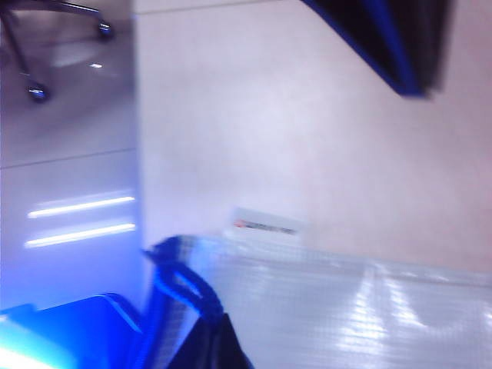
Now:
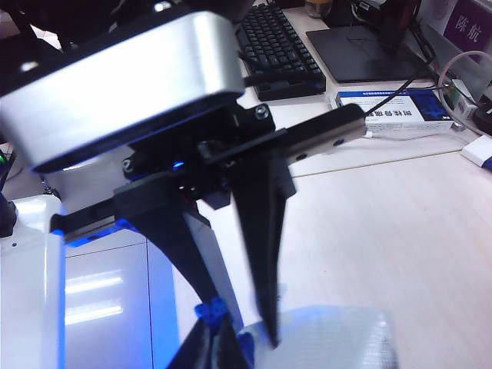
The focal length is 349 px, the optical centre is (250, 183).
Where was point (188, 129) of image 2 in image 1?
out of view
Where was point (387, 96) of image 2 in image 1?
out of view
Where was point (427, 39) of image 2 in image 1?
out of view
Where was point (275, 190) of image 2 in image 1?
moved
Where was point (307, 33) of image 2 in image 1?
out of view
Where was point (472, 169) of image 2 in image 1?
out of view
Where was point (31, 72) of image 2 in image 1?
moved
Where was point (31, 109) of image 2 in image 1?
out of view
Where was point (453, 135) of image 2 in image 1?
out of view
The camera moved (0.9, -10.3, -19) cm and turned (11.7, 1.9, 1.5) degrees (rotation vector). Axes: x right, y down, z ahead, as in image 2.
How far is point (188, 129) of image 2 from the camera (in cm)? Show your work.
In image 1: out of view, so can't triangulate
Depth by eye ≈ 17.0 cm
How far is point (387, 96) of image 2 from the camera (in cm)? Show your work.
In image 1: out of view, so can't triangulate
Depth by eye ≈ 68.5 cm
